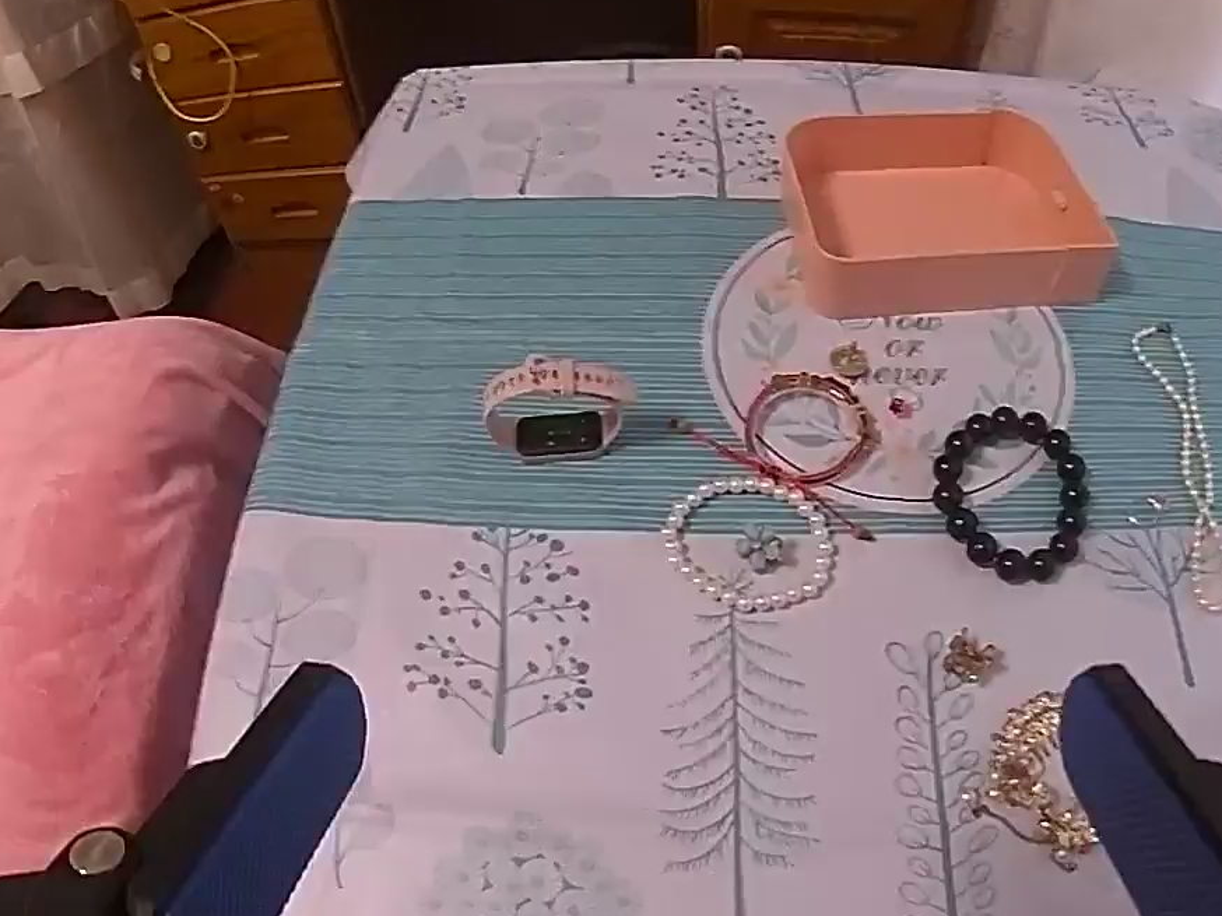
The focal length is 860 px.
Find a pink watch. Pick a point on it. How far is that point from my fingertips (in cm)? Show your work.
Where the fingertips would meet: at (714, 637), depth ≈ 13.1 cm
Pink watch: at (557, 413), depth ≈ 38.3 cm
Ahead = object depth - fingertip depth = 38.3 - 13.1 = 25.2 cm
Right of the fingertips ≈ -7.1 cm
Down from the fingertips ≈ -3.5 cm
Distance = sqrt(ahead^2 + right^2 + down^2) = sqrt(25.2^2 + (-7.1)^2 + (-3.5)^2) = 26.4 cm
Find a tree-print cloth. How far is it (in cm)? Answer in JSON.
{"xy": [599, 765], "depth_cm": 32.2}
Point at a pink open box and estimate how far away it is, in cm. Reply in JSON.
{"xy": [945, 210], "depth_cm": 50.5}
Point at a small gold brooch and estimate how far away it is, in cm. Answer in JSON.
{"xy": [973, 653], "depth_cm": 34.3}
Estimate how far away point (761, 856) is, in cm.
30.1
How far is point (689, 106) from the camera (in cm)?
56.4
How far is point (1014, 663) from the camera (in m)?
0.35
